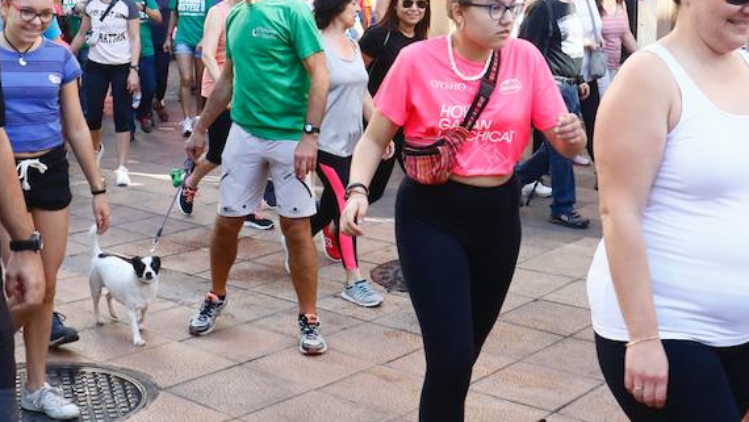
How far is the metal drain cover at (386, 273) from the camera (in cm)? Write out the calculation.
Opposite edges: (370, 275), (404, 275)
Physical span ≈ 21.3 cm
Span in pixels = 404 - 370 = 34 px
Focal length ≈ 1070 px
Distance from the camera = focal length · physical span / span in pixels = 1070 · 21.3 / 34 = 670.3 cm
